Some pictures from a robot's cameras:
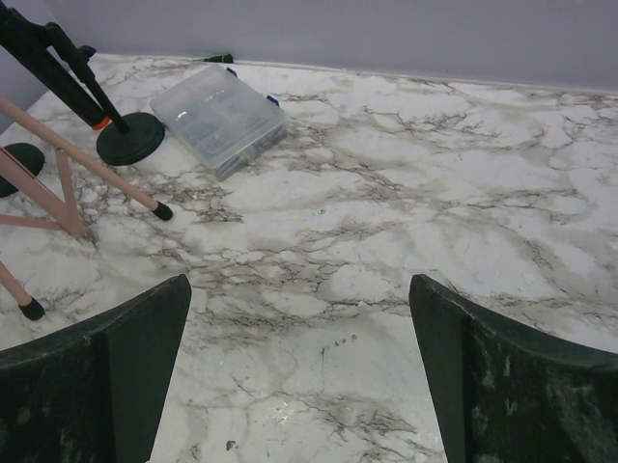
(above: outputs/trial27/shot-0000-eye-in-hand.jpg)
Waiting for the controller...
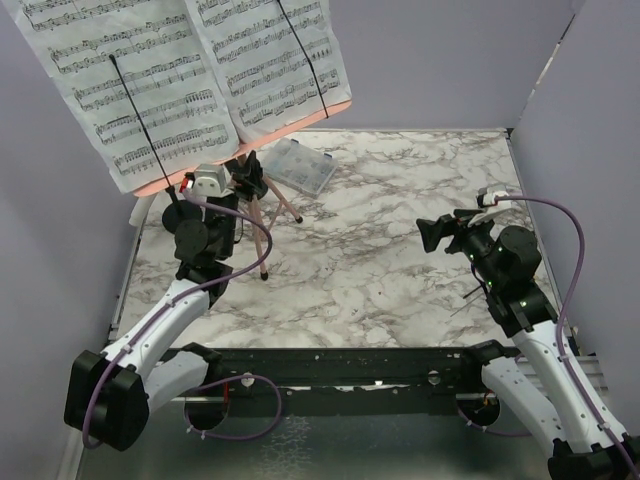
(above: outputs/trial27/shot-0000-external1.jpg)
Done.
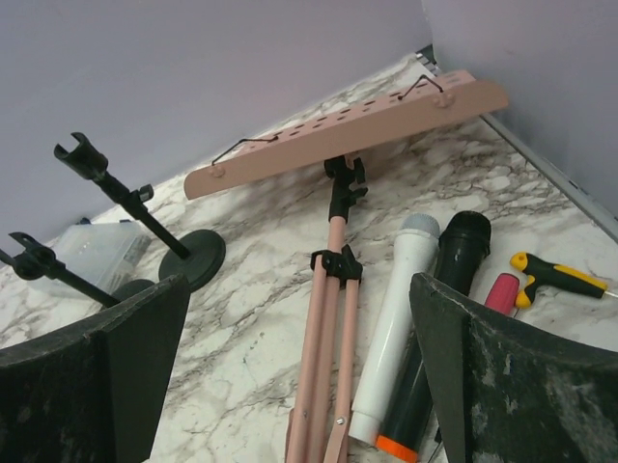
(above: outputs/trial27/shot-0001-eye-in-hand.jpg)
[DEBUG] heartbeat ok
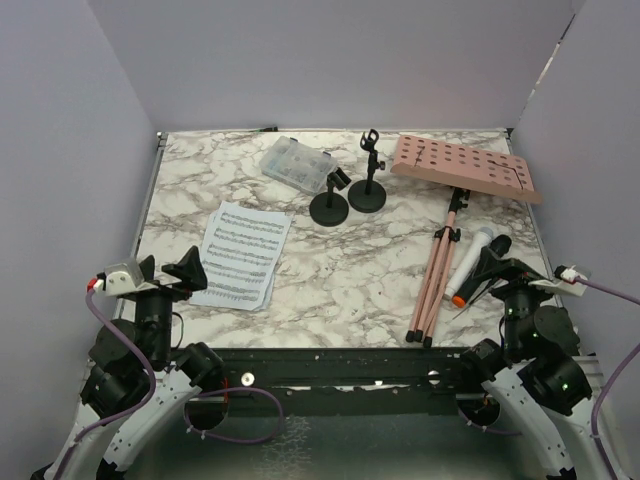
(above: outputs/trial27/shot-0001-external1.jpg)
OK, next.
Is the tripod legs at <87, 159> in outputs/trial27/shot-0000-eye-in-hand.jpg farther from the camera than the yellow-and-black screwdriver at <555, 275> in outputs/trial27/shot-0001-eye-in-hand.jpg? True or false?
true
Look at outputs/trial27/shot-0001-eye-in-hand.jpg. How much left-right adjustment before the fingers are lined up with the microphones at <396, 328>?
right: 3.4 inches
